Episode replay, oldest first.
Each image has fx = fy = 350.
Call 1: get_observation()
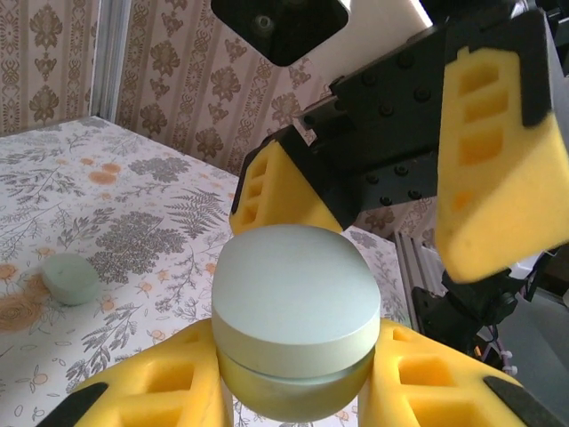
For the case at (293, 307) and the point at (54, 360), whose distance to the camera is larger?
The point at (54, 360).
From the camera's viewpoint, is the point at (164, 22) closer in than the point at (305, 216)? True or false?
False.
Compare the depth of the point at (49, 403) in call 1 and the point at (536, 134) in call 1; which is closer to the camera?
The point at (536, 134) in call 1.
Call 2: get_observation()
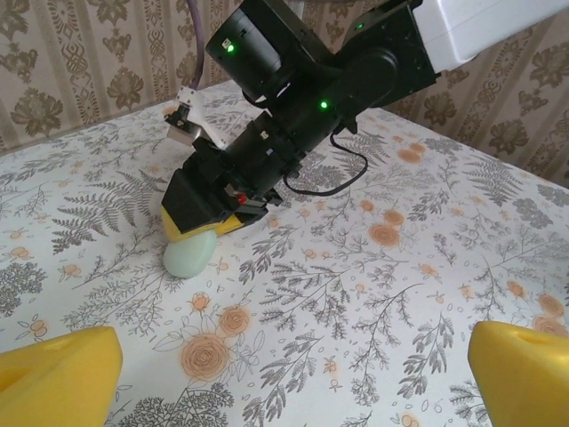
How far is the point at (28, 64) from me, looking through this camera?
Roughly 46.0 centimeters.
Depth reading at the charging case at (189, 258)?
Roughly 34.1 centimeters.
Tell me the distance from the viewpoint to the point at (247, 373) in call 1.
Roughly 6.8 centimeters.
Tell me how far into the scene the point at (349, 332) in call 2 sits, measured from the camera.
Roughly 33.4 centimeters.
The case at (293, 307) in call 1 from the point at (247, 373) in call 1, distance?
Roughly 1.6 centimeters.
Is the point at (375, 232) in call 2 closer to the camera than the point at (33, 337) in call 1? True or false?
False.
